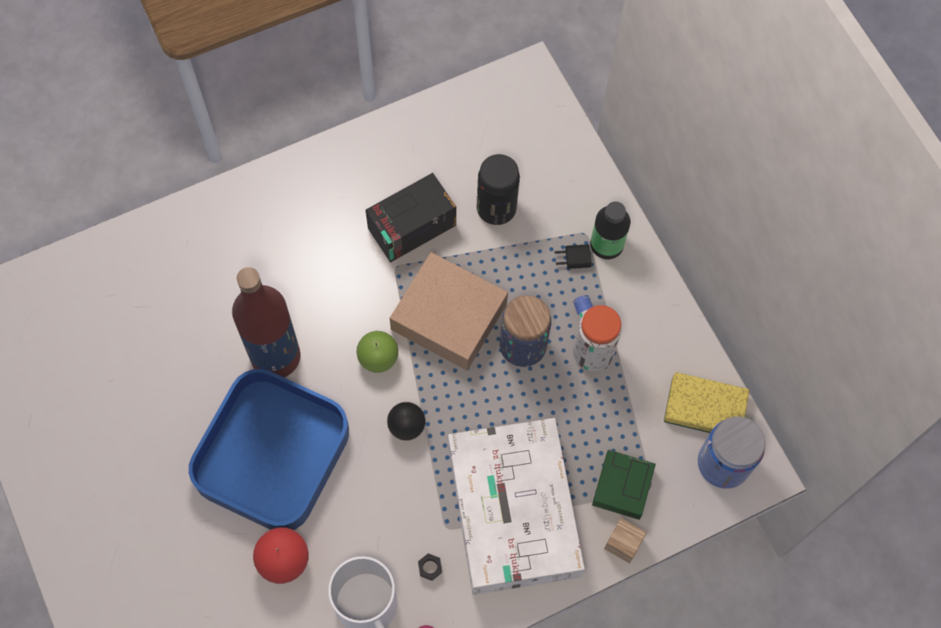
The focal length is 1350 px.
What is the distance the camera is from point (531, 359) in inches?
79.04

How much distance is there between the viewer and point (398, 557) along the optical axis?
1930mm

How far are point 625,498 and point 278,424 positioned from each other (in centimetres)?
52.0

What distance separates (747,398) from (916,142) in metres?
0.523

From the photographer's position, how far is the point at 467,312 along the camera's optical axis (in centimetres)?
201.5

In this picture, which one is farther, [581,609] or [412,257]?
[581,609]

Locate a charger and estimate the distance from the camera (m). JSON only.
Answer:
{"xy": [576, 257], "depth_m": 2.084}

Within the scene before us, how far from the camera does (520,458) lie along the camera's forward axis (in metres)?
1.924

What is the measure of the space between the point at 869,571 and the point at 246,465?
1405 mm

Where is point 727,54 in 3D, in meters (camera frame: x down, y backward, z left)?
(-0.384, -1.996, -0.380)

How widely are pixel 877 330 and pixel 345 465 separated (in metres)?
0.788

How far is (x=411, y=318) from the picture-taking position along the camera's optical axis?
2010 mm

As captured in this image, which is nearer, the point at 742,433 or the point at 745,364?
the point at 742,433

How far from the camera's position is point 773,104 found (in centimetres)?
192.3

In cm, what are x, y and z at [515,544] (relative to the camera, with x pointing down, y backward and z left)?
(32.1, -187.9, -6.3)

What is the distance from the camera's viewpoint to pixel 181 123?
3.095 metres

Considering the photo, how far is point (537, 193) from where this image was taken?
214.6 cm

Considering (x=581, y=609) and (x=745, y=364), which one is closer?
(x=745, y=364)
